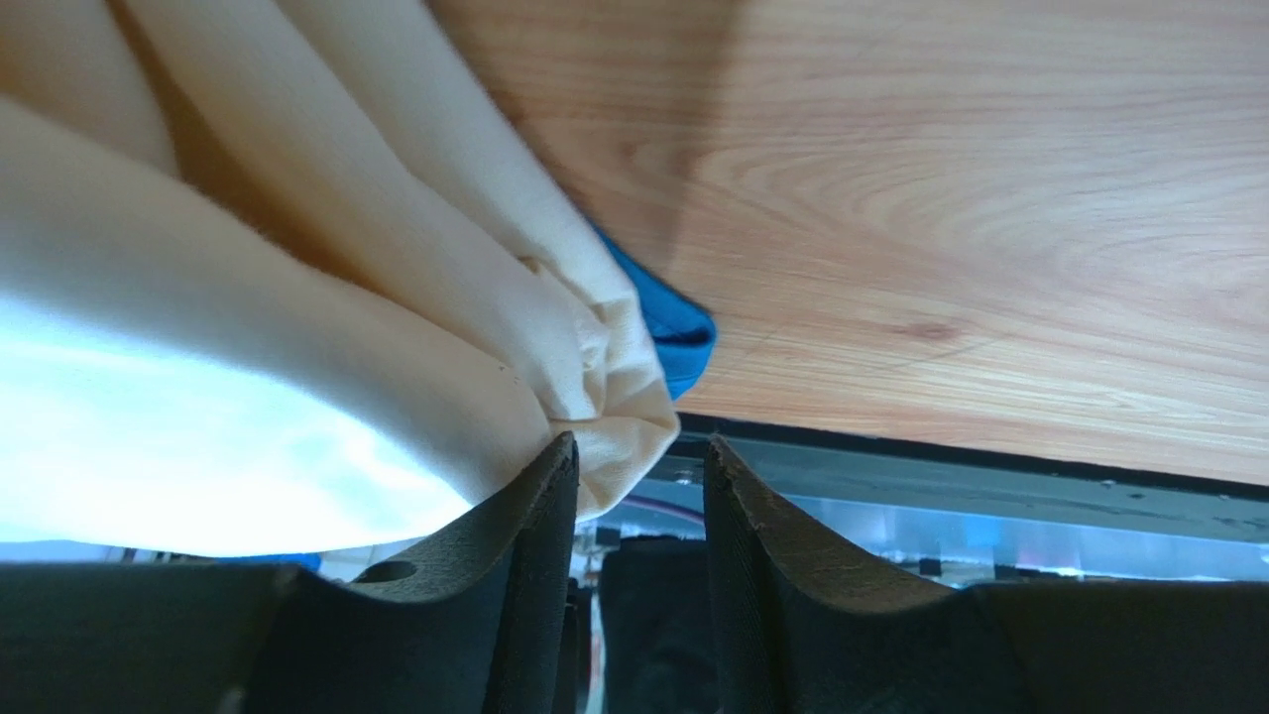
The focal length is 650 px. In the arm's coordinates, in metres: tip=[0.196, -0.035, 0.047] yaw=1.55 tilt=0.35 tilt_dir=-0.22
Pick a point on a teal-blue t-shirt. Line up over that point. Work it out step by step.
Teal-blue t-shirt: at (662, 319)
Going straight down, the gripper lands at: (647, 358)
Gap right in the picture ≈ 0.003 m
Gap up in the picture ≈ -0.013 m, ignoring height (the point only appears above the landing spot because of the viewpoint)
Picture right, in the arm's axes = (cos(yaw), sin(yaw)) = (cos(1.55), sin(1.55)) = (0.021, 1.000)
Picture up, in the arm's axes = (-sin(yaw), cos(yaw)) = (-1.000, 0.021)
Move = gap right · picture right + gap up · picture up = 0.003 · (0.021, 1.000) + (-0.013) · (-1.000, 0.021) = (0.013, 0.003) m
Target = tip + move = (0.196, -0.035) + (0.013, 0.003) = (0.209, -0.032) m
Length of the move = √(0.013² + 0.003²) = 0.013 m
Already lined up (within 0.02 m)? 0.013 < 0.02, so yes
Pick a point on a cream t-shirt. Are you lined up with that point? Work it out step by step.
Cream t-shirt: at (297, 343)
Going straight down, the gripper lands at: (647, 358)
Gap right in the picture ≈ -0.048 m
Gap up in the picture ≈ 0.062 m
Picture right, in the arm's axes = (cos(yaw), sin(yaw)) = (cos(1.55), sin(1.55)) = (0.021, 1.000)
Picture up, in the arm's axes = (-sin(yaw), cos(yaw)) = (-1.000, 0.021)
Move = gap right · picture right + gap up · picture up = -0.048 · (0.021, 1.000) + 0.062 · (-1.000, 0.021) = (-0.063, -0.047) m
Target = tip + move = (0.196, -0.035) + (-0.063, -0.047) = (0.133, -0.082) m
Length of the move = √((-0.063)² + (-0.047)²) = 0.079 m
Lined up (within 0.02 m)? 0.079 ≥ 0.02, so no
